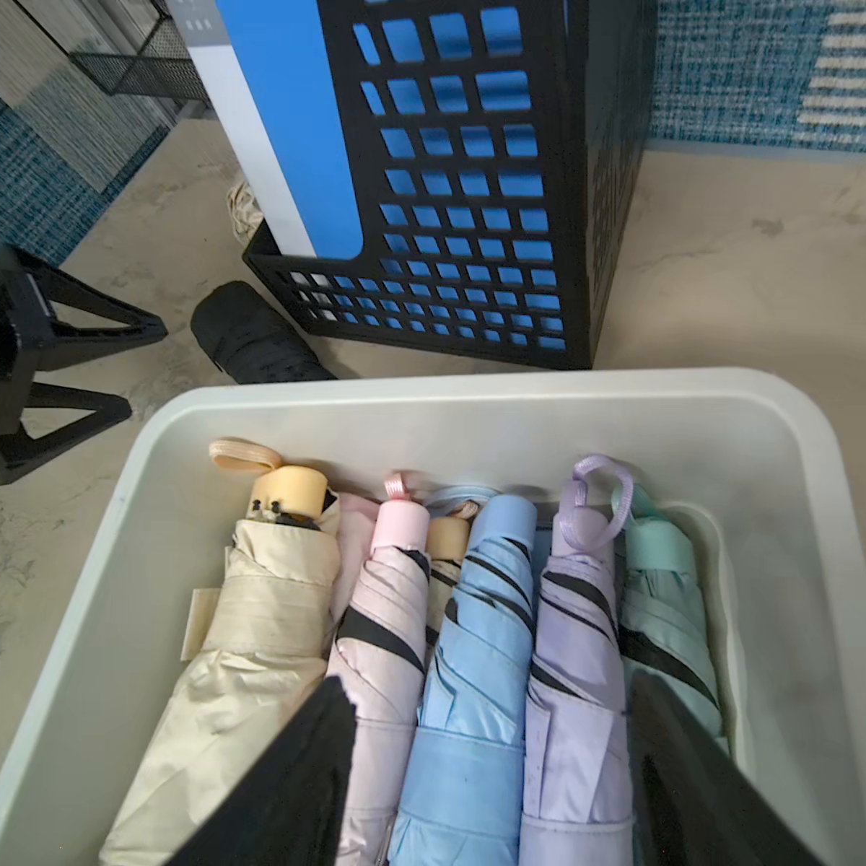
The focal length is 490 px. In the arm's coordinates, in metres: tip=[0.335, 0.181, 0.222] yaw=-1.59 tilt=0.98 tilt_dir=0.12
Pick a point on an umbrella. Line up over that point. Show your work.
Umbrella: pixel (461, 795)
Where the gripper would land: (549, 713)
Gap right in the image ~ -0.036 m
Gap up in the image ~ -0.026 m
Image right, in the arm's axes = (cos(yaw), sin(yaw)) = (cos(-1.59), sin(-1.59)) = (-0.019, -1.000)
Image up, in the arm's axes = (-sin(yaw), cos(yaw)) = (1.000, -0.019)
Move = gap right * image right + gap up * image up = -0.036 * (-0.019, -1.000) + (-0.026) * (1.000, -0.019) = (-0.025, 0.036) m
Goal = tip + move = (0.335, 0.181) + (-0.025, 0.036) = (0.310, 0.217) m
Distance to move = sqrt((-0.025)**2 + 0.036**2) = 0.044 m
Lined up already (within 0.02 m)? 0.044 >= 0.02, so no
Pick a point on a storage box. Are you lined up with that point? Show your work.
Storage box: pixel (721, 437)
Where the gripper would land: (549, 713)
Gap right in the image ~ 0.075 m
Gap up in the image ~ 0.090 m
Image right, in the arm's axes = (cos(yaw), sin(yaw)) = (cos(-1.59), sin(-1.59)) = (-0.019, -1.000)
Image up, in the arm's axes = (-sin(yaw), cos(yaw)) = (1.000, -0.019)
Move = gap right * image right + gap up * image up = 0.075 * (-0.019, -1.000) + 0.090 * (1.000, -0.019) = (0.089, -0.077) m
Goal = tip + move = (0.335, 0.181) + (0.089, -0.077) = (0.424, 0.104) m
Distance to move = sqrt(0.089**2 + (-0.077)**2) = 0.118 m
Lined up (within 0.02 m)? 0.118 >= 0.02, so no
